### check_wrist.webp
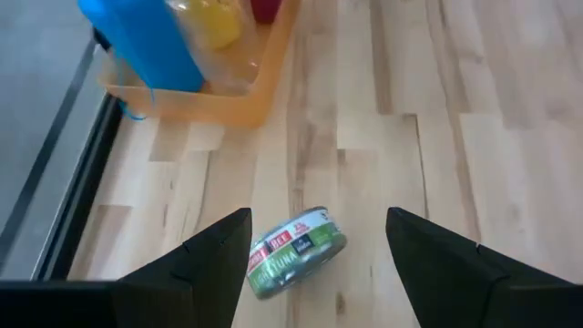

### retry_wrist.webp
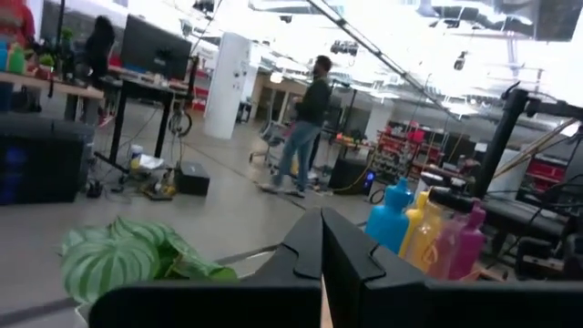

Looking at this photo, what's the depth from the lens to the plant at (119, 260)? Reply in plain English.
Around 7.9 inches.
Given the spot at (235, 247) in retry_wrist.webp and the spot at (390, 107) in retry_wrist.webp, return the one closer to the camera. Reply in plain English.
The spot at (235, 247) in retry_wrist.webp is the nearer one.
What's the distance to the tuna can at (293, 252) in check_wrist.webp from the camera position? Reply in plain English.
About 8.0 inches from the camera.
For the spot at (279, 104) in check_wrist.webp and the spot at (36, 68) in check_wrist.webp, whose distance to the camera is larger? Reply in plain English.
The spot at (36, 68) in check_wrist.webp lies farther out.
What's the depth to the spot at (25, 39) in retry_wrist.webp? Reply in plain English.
The spot at (25, 39) in retry_wrist.webp sits about 104.5 inches away.
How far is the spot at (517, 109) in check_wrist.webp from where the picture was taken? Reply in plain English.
Roughly 12.4 inches.
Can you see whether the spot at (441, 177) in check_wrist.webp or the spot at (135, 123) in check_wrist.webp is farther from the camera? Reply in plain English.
The spot at (135, 123) in check_wrist.webp, it's more distant.
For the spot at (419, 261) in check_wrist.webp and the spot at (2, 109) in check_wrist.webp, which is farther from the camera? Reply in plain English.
The spot at (2, 109) in check_wrist.webp is the farther one.
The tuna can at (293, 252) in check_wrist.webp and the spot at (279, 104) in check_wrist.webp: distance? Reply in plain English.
About 8.1 inches apart.
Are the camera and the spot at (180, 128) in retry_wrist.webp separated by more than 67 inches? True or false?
True.
